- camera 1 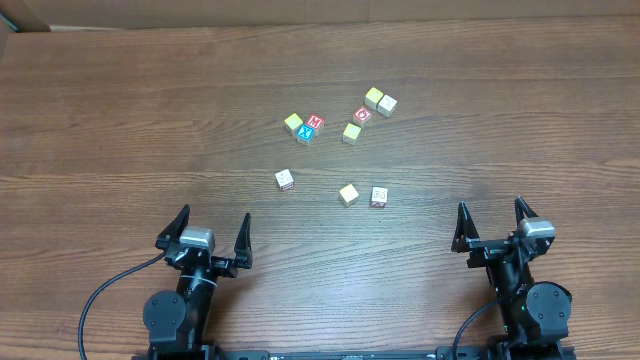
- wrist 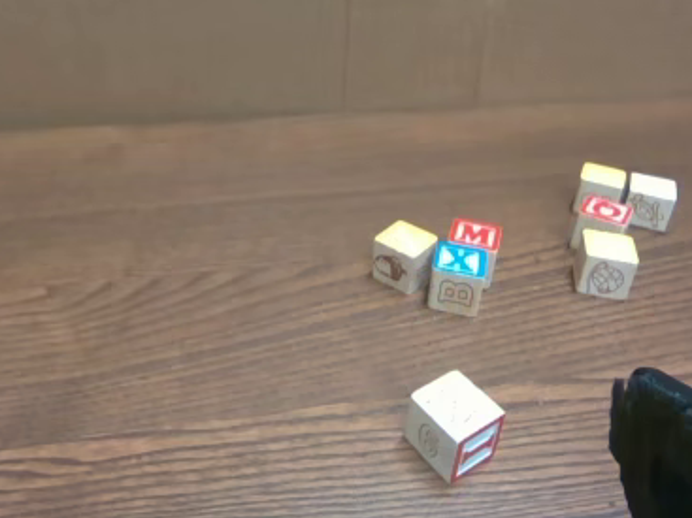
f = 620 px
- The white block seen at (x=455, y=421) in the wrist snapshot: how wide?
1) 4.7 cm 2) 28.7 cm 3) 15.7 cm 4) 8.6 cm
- 1
